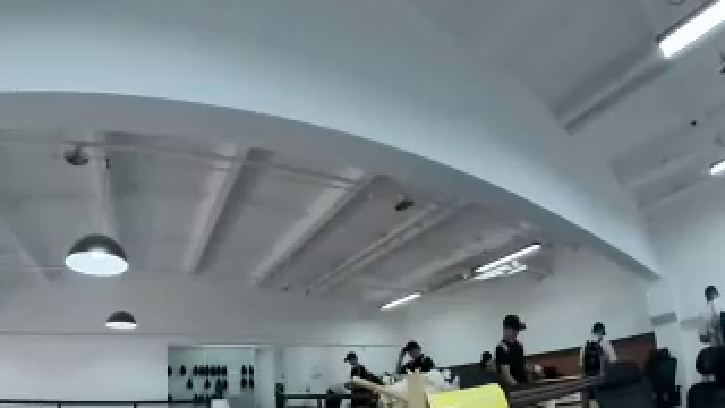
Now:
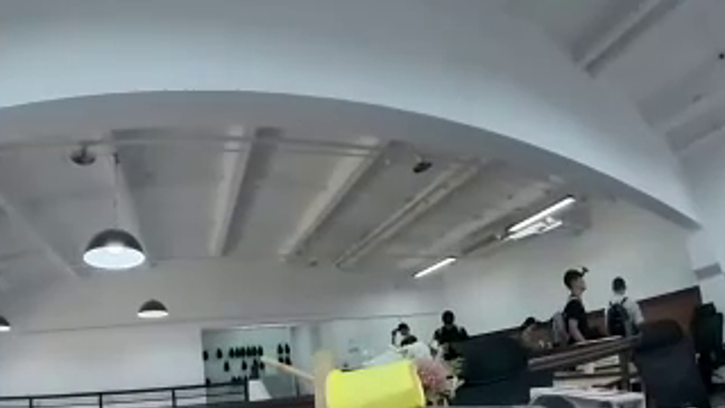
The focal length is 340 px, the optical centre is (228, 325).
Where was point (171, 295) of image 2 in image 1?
[140, 308]
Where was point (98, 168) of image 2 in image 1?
[87, 171]
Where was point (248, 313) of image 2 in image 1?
[214, 332]
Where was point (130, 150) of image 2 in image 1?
[121, 157]
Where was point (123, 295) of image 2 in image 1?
[92, 304]
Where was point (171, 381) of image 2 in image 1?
[133, 395]
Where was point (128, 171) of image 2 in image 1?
[114, 177]
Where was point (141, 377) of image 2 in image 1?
[103, 388]
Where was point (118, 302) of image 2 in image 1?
[87, 310]
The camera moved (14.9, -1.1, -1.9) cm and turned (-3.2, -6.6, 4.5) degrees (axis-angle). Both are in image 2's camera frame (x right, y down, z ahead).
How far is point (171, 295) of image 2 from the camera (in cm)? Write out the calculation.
Same point in image 1: (140, 308)
Lens distortion: small
Without the rotation = (140, 308) rotated by (3.2, 6.6, -4.5) degrees = (179, 295)
Parallax in x = 179 - 171 = 8 px, too small to triangulate
Depth: about 678.1 cm
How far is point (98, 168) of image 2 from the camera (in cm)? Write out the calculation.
Same point in image 1: (87, 171)
Lens distortion: too large to triangulate
Depth: about 359.3 cm
